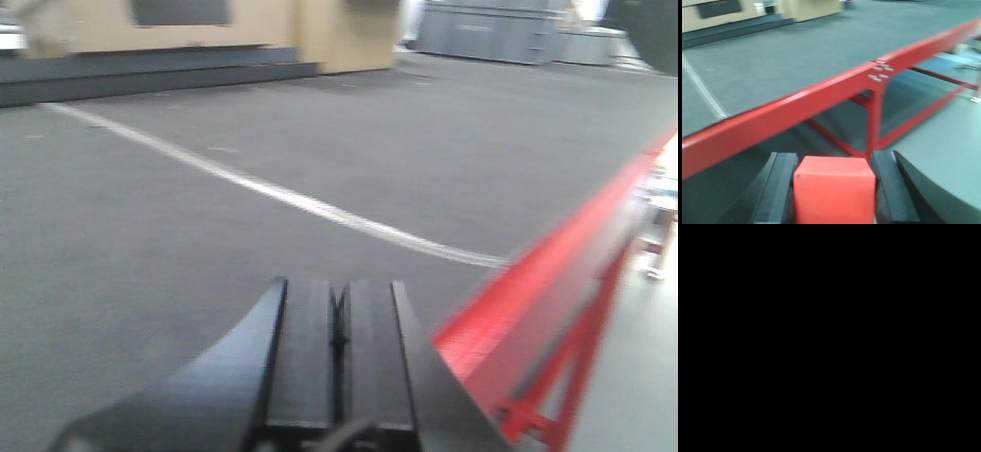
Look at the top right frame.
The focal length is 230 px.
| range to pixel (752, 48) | 1172 mm |
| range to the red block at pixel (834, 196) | 95 mm |
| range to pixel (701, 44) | 1256 mm |
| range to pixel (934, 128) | 1698 mm |
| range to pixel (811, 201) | 97 mm |
